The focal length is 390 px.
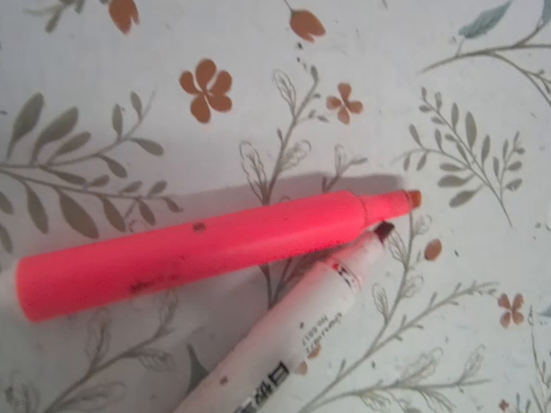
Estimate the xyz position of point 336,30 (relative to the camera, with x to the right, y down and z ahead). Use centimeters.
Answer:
(1.9, -5.4, 13.3)

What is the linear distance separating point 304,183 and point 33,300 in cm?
8.2

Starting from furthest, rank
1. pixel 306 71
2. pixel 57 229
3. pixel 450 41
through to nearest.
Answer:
pixel 450 41 > pixel 306 71 > pixel 57 229

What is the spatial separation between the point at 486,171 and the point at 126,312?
132 millimetres

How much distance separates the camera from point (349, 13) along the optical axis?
13.6 cm

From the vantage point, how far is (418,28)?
5.69 inches

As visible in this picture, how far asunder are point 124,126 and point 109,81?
12mm

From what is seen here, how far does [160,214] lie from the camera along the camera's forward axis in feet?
0.36

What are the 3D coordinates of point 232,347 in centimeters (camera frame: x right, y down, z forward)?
(-1.4, 4.0, 11.4)

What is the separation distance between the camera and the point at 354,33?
136mm

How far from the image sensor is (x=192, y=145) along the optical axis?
4.49 inches

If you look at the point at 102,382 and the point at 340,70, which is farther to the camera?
the point at 340,70

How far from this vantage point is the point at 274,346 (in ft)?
0.33

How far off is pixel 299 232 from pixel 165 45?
64 millimetres

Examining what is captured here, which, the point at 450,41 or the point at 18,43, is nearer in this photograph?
the point at 18,43

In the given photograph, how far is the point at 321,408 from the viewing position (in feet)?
0.40

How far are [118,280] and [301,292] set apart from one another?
5.0cm

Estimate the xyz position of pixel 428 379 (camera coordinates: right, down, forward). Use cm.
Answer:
(5.1, 5.5, 13.6)

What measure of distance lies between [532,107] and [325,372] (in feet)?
0.40

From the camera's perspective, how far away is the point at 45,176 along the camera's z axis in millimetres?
100

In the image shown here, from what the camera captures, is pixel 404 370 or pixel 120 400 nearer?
pixel 120 400

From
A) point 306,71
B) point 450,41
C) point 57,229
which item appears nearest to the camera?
point 57,229

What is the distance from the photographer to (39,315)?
87mm
